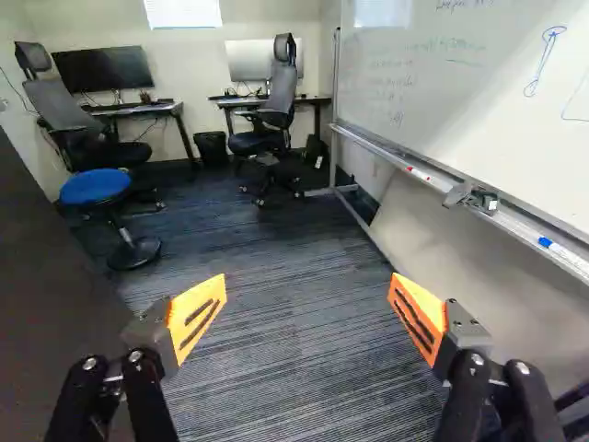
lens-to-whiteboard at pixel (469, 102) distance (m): 0.68
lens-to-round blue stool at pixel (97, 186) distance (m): 1.13
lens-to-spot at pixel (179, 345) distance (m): 0.13
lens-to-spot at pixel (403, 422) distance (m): 0.79
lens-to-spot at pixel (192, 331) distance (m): 0.14
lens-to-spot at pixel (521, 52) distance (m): 0.52
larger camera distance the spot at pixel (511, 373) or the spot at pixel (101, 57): spot at pixel (101, 57)
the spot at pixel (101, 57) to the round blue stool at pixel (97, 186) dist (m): 1.84
